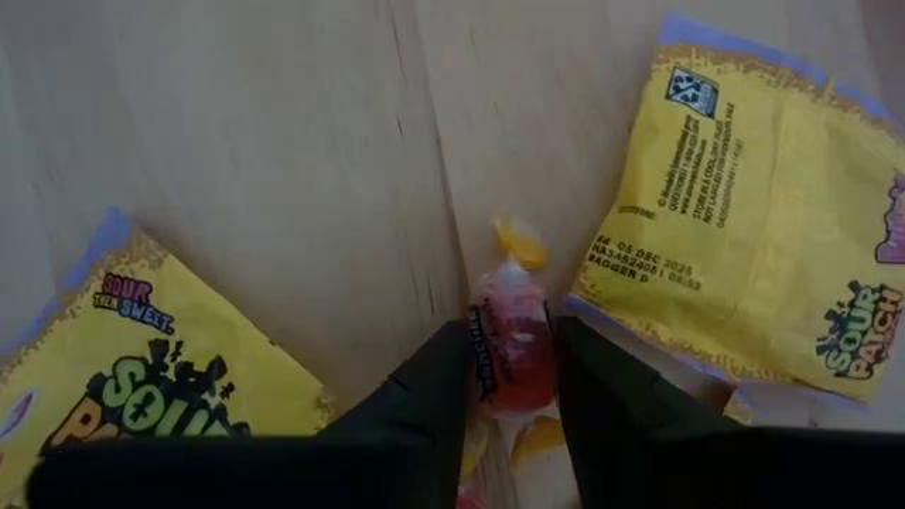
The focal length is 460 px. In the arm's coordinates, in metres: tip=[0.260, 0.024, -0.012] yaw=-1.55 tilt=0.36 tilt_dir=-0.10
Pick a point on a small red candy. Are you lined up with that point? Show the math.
Small red candy: pixel (509, 332)
Going straight down, the gripper lands at: (500, 334)
Offset right in the picture ≈ 0.001 m
Offset up in the picture ≈ 0.003 m
Picture right, in the arm's axes = (cos(yaw), sin(yaw)) = (cos(-1.55), sin(-1.55)) = (0.021, -1.000)
Picture up, in the arm's axes = (-sin(yaw), cos(yaw)) = (1.000, 0.021)
Move = offset right × picture right + offset up × picture up = 0.001 × (0.021, -1.000) + 0.003 × (1.000, 0.021) = (0.003, -0.001) m
Goal = tip + move = (0.260, 0.024) + (0.003, -0.001) = (0.263, 0.023) m
Length of the move = √(0.003² + (-0.001)²) = 0.003 m
Lined up (within 0.02 m)? 0.003 < 0.02, so yes
